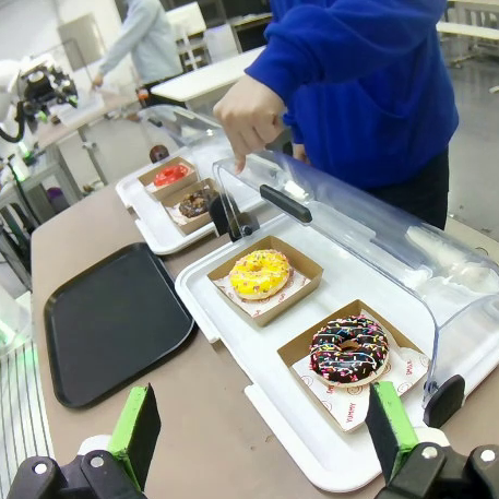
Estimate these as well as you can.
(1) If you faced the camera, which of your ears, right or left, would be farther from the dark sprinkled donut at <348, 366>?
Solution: right
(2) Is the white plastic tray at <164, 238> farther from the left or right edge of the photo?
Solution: right
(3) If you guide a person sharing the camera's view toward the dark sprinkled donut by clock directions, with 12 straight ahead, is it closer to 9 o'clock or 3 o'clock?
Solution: 3 o'clock
